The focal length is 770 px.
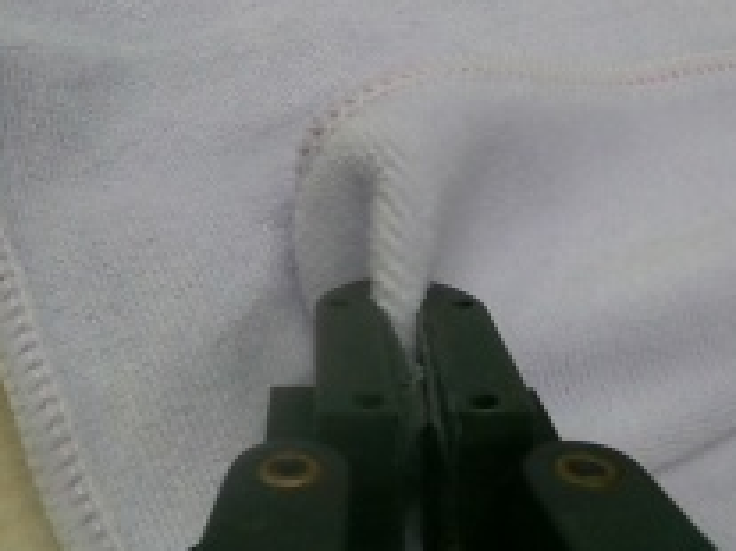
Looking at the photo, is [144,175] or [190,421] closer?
[190,421]

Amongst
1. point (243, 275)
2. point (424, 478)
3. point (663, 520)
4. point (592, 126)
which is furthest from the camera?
point (592, 126)

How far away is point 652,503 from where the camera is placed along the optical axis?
0.067m

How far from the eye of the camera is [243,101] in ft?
0.461

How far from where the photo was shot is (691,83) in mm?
179

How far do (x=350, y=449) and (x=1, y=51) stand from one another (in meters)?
0.088

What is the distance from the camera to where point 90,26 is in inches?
5.45

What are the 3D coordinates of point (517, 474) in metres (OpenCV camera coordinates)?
(0.014, 0.019, 0.074)

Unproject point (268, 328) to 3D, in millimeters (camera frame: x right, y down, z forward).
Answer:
(-15, 8, 111)

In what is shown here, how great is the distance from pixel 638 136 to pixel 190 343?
4.29 inches

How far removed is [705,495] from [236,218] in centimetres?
8.2

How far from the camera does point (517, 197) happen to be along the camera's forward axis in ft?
0.462

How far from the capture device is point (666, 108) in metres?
0.172

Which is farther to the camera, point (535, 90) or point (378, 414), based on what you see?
point (535, 90)

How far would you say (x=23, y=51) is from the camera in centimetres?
12.3

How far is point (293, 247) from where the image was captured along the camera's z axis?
0.122 metres

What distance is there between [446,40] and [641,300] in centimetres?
7.4

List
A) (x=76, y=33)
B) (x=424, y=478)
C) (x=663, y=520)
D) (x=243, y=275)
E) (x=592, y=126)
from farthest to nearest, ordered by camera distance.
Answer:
1. (x=592, y=126)
2. (x=76, y=33)
3. (x=243, y=275)
4. (x=424, y=478)
5. (x=663, y=520)

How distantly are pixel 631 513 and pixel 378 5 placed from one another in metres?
0.132

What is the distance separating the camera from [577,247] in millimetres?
140

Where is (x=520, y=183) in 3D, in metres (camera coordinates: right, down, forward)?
(0.027, -0.017, 0.143)

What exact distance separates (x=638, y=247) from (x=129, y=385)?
94 mm
